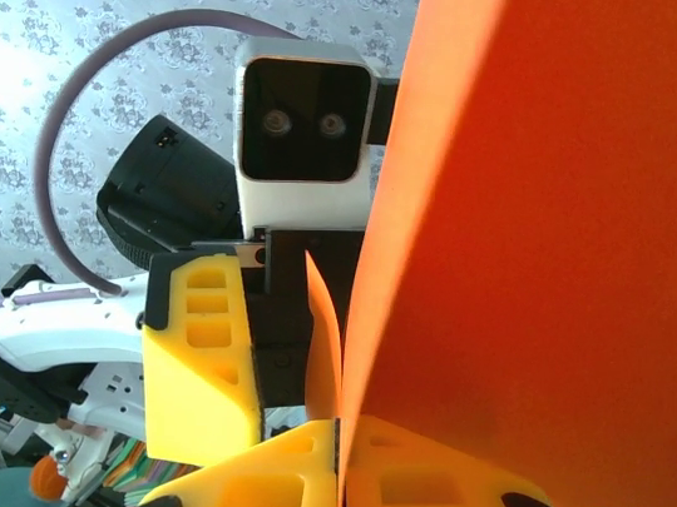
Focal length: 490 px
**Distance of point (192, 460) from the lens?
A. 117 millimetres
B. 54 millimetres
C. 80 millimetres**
A

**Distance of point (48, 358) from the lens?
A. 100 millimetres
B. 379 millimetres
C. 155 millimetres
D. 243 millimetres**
B

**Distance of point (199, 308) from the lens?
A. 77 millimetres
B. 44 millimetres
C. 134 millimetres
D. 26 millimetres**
C

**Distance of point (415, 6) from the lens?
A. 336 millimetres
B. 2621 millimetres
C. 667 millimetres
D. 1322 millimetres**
C

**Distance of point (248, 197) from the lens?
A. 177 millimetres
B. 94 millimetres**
A

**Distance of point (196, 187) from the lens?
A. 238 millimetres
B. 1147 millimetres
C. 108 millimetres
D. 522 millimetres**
A

